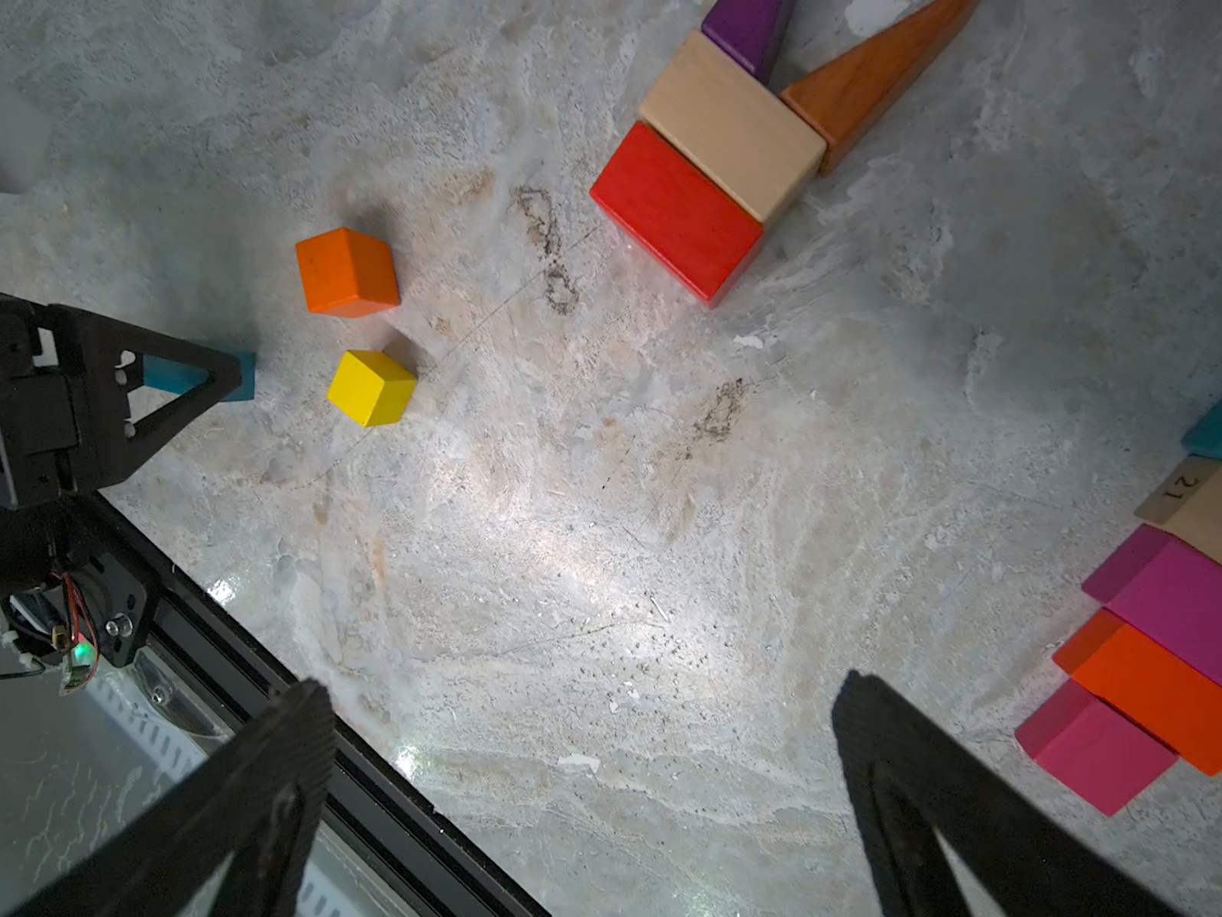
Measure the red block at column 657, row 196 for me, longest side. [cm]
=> Approx. 6.0 cm.
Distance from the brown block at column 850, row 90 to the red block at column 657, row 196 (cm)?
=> Approx. 6.7 cm.
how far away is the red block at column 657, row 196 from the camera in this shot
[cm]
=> Approx. 18.4 cm.
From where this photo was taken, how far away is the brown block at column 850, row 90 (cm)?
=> Approx. 16.8 cm.
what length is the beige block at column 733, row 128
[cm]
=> Approx. 6.0 cm.
